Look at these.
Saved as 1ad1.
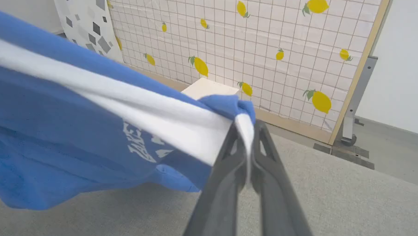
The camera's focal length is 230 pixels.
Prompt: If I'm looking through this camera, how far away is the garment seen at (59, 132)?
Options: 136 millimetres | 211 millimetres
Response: 211 millimetres

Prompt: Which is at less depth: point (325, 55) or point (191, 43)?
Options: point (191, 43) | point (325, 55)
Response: point (325, 55)

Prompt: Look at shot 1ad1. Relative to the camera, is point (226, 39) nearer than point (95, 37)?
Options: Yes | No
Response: Yes

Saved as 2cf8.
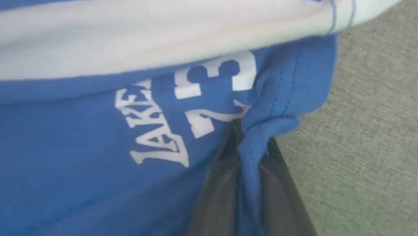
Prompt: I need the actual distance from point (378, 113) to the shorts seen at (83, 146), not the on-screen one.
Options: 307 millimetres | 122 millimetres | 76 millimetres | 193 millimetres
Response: 122 millimetres

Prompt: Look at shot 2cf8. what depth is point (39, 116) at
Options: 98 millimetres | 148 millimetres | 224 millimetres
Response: 98 millimetres

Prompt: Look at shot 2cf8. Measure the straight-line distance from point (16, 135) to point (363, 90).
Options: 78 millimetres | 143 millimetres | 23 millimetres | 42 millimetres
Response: 143 millimetres

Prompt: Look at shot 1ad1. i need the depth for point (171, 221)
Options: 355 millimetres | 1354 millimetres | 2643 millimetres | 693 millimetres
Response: 355 millimetres

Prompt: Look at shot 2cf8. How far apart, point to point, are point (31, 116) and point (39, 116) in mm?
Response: 3 millimetres

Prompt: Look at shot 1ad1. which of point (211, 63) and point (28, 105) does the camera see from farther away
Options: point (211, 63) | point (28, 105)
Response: point (211, 63)

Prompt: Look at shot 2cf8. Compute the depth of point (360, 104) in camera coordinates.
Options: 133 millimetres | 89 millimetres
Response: 89 millimetres

